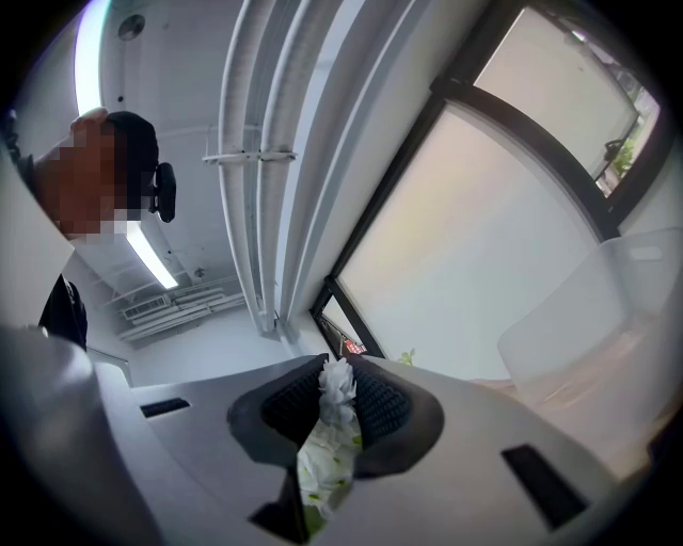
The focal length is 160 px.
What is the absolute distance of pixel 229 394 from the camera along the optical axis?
52mm

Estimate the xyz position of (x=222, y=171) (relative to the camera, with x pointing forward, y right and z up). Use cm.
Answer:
(54.0, -51.5, 44.8)

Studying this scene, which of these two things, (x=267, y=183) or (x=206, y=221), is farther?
(x=206, y=221)

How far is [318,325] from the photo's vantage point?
222.4 cm

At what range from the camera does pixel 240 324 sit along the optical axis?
262.8 cm

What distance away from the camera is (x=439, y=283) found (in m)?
0.82

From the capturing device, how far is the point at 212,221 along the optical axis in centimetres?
170.9

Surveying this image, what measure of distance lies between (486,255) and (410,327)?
69.4cm

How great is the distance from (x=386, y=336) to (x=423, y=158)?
1.29 meters

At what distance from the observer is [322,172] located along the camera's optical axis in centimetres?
81.5

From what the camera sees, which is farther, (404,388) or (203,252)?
(203,252)

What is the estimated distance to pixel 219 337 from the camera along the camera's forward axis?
237.0cm

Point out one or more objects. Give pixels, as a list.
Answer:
- strip light (151, 266)

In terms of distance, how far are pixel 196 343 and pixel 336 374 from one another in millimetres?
3465

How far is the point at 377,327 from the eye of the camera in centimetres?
136.1

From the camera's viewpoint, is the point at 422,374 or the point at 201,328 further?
the point at 201,328

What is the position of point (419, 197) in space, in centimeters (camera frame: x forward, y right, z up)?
(76.3, 42.0, 40.5)

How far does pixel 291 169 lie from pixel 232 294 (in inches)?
102.30
